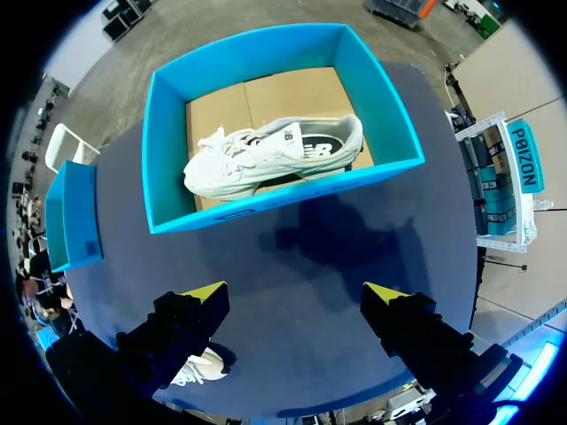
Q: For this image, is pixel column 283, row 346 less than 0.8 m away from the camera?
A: Yes.
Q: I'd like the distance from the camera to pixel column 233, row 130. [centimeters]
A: About 32.4 cm.
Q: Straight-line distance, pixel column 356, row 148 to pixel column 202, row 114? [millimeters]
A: About 324 mm.
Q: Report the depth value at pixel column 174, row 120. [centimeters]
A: About 26.9 cm.
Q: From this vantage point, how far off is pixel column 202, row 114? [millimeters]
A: About 320 mm.
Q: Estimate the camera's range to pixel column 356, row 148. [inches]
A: About 9.0 in.
